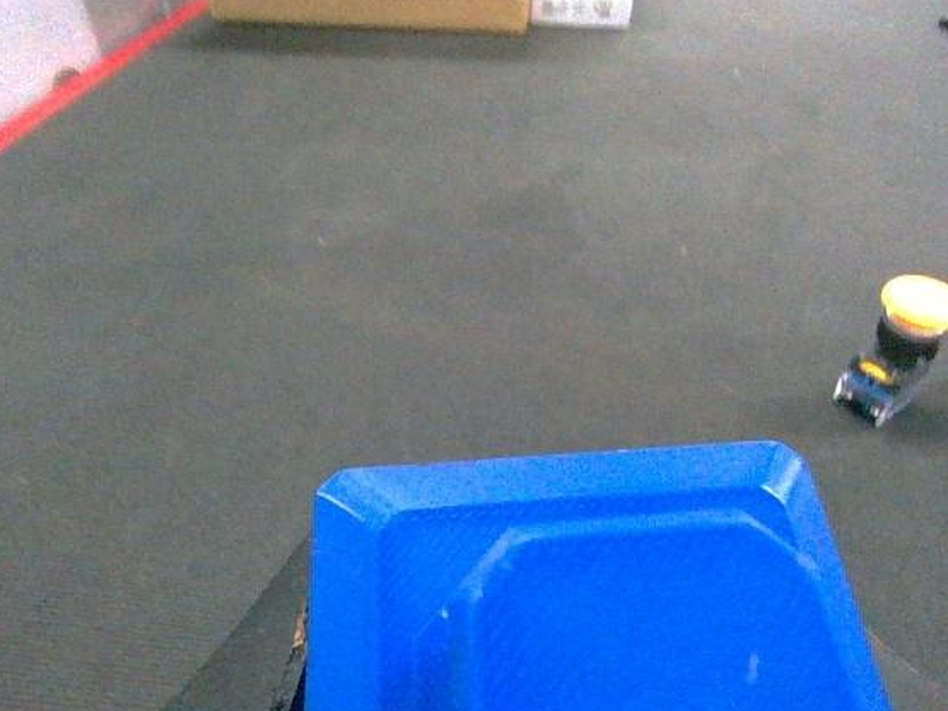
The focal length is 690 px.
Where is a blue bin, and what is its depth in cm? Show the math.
Position in the image: (629, 605)
Endpoints: (311, 601), (853, 601)
Size in pixels = 853 - 311 = 542 px
Physical size ≈ 5.0 cm
Distance = focal length · physical size / size in pixels = 690 · 5.0 / 542 = 6.4 cm
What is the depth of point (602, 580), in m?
0.060
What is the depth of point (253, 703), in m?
0.063
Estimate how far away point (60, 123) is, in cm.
73.8
